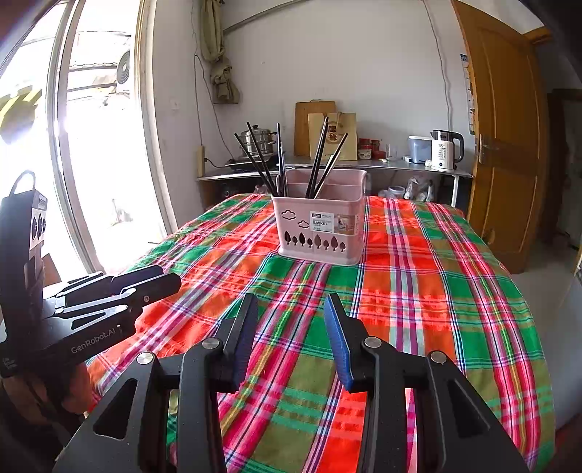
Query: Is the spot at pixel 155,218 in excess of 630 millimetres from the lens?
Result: yes
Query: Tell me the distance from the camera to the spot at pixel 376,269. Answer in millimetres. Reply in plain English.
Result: Roughly 337 millimetres.
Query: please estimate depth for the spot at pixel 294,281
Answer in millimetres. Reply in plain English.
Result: Maybe 337 millimetres.
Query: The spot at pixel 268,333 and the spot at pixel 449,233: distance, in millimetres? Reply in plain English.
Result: Just about 445 millimetres.
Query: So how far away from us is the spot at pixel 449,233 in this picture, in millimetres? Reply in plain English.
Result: That's 418 millimetres.
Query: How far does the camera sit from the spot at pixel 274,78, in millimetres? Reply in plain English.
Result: Its depth is about 1456 millimetres.
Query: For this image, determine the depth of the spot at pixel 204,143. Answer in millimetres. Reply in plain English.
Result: Somewhere near 1516 millimetres.
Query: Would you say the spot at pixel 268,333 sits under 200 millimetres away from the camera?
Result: no
